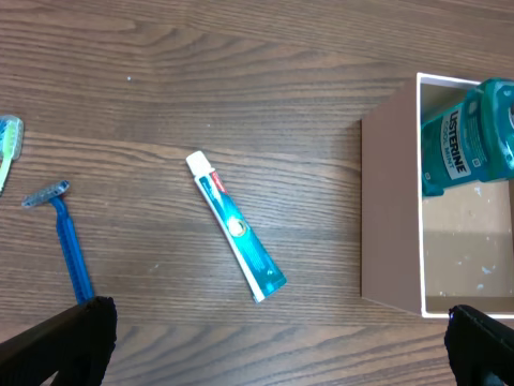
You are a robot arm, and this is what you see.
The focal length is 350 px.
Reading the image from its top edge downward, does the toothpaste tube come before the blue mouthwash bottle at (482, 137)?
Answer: No
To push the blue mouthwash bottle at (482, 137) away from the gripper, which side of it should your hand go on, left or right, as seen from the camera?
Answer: Left
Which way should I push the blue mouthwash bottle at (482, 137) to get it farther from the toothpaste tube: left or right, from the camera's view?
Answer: Right
